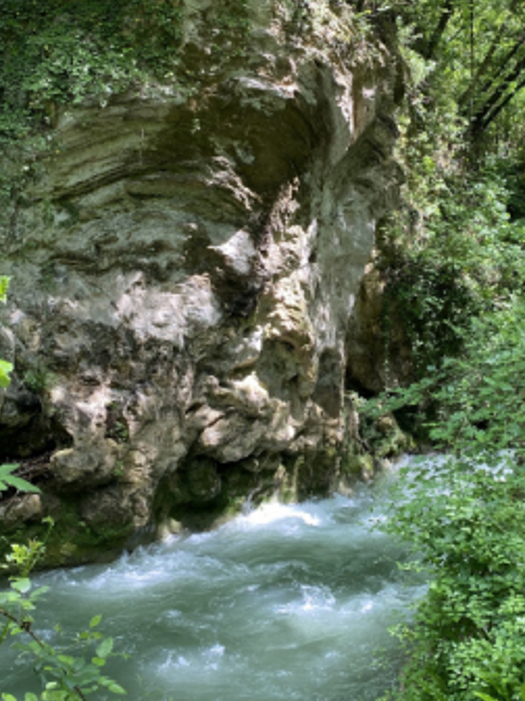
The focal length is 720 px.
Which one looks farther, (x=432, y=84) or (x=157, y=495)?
(x=432, y=84)

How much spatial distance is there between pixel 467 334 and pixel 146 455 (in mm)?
3399

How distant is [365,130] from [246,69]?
118 inches

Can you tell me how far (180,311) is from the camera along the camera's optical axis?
25.4 ft

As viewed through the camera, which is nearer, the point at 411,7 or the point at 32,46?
the point at 32,46

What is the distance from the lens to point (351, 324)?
11593 mm

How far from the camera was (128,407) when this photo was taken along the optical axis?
726cm

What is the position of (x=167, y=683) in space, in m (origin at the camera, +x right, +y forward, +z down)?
(-0.65, 5.23, 2.30)

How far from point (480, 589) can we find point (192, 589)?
12.0 feet

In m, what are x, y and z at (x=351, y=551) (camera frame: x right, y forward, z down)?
(0.95, 7.74, 2.11)

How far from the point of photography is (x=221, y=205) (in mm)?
8160

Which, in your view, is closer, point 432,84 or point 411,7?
point 411,7

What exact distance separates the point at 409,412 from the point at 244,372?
4847 mm

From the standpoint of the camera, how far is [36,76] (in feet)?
24.0

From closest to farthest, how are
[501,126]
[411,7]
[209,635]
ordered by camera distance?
1. [209,635]
2. [411,7]
3. [501,126]

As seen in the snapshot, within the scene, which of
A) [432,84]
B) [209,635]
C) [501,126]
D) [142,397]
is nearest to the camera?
[209,635]

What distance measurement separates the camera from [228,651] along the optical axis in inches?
225

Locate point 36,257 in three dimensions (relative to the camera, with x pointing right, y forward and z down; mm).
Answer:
(-2279, 7329, -952)

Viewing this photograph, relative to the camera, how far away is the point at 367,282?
11.7 meters

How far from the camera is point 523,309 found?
18.3 ft

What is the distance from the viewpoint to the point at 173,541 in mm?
7911

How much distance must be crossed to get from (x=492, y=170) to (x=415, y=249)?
3622 mm

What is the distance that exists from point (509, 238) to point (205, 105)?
6.51 m
